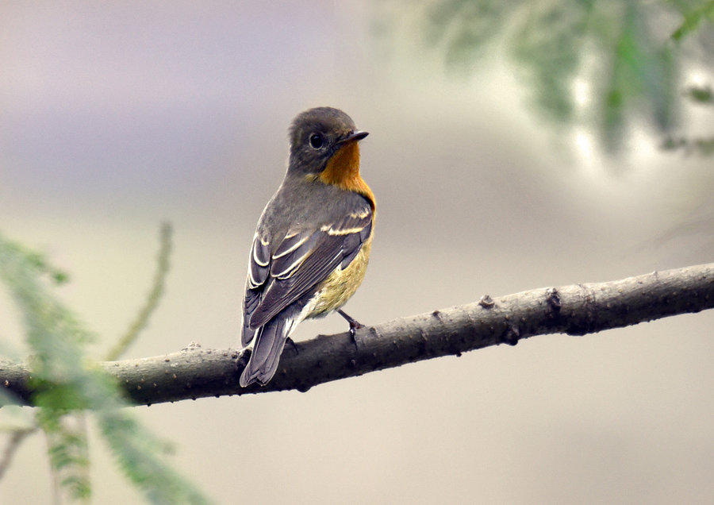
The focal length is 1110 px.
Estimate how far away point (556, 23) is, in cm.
27.0
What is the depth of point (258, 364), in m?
0.35
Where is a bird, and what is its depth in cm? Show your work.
Position in the image: (308, 238)
Edges: (262, 383), (346, 114)
Apparent size = sqrt((346 - 262)**2 + (383 - 114)**2) = 282 px
Actual size ~ 11.8 cm
Depth = focal length * actual size / apparent size = 1110 * 11.8 / 282 = 46.4 cm
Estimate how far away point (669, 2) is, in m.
0.27
